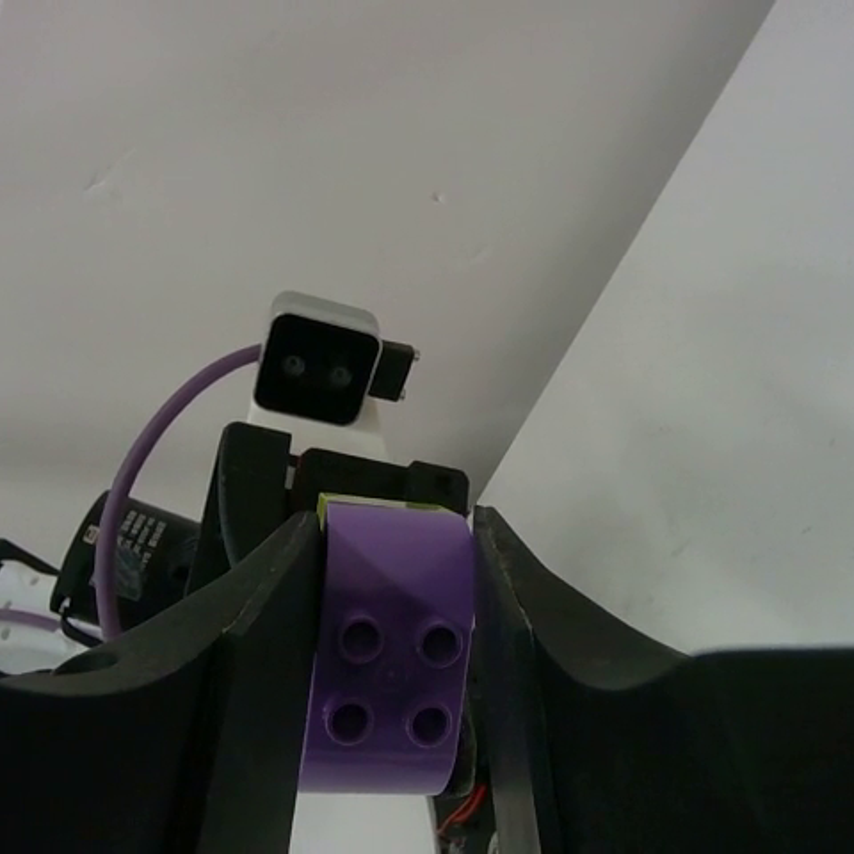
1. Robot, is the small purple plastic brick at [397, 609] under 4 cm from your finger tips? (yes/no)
Yes.
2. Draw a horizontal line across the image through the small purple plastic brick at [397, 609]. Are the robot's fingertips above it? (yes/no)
Yes.
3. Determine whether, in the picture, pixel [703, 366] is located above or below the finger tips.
Above.
